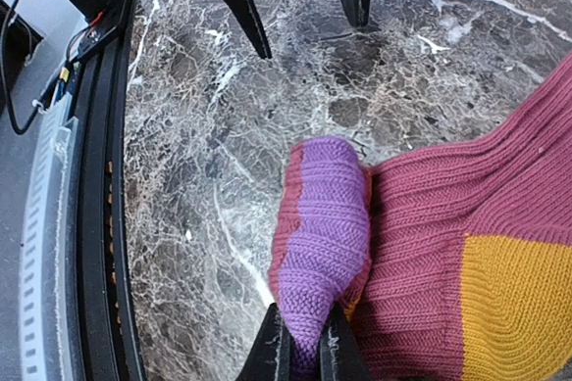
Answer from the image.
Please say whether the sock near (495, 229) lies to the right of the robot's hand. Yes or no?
yes

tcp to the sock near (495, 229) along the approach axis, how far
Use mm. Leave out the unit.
7

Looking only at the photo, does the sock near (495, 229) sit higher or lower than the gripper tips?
higher

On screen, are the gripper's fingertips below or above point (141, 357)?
above

